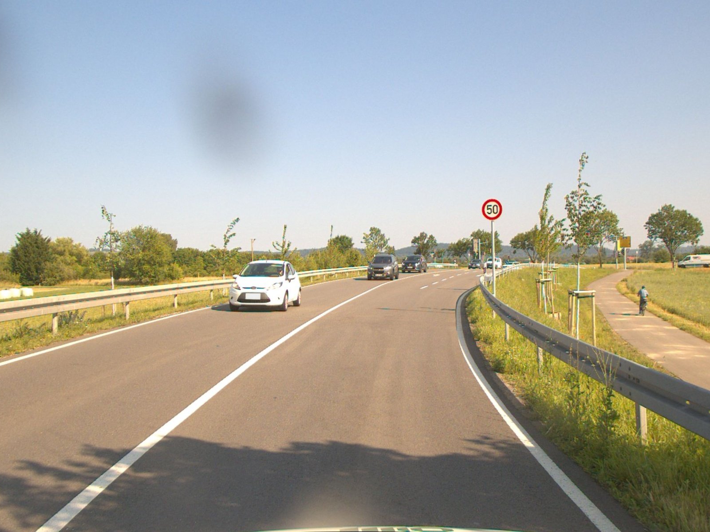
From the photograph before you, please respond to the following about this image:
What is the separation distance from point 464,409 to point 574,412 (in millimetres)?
1276

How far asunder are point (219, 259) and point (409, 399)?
3282 cm

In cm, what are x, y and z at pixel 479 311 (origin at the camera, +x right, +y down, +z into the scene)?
(345, 122, 1992)

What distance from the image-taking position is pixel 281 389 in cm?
838

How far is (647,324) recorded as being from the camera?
1354 inches

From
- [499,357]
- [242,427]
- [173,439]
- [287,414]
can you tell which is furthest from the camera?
[499,357]

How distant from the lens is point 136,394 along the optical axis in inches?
316

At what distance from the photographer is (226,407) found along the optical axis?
7.42 metres

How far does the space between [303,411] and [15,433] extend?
104 inches

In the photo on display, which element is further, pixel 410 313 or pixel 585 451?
pixel 410 313

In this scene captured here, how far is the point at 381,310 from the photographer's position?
21476 mm

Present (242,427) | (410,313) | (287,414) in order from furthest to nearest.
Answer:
1. (410,313)
2. (287,414)
3. (242,427)

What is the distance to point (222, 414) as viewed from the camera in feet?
23.1

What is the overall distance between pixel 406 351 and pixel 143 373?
14.8ft

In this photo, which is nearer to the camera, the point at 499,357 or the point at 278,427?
the point at 278,427

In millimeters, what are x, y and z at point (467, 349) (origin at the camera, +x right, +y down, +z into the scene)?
(1982, 1401, 12600)

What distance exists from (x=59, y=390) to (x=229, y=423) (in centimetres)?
274

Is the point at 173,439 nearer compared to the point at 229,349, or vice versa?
the point at 173,439

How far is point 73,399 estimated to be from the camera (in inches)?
303

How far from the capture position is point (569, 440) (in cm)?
624

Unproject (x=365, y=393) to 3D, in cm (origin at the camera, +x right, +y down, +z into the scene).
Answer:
(12, 140, 823)

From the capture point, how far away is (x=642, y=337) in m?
28.7

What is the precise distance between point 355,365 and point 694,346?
63.8ft
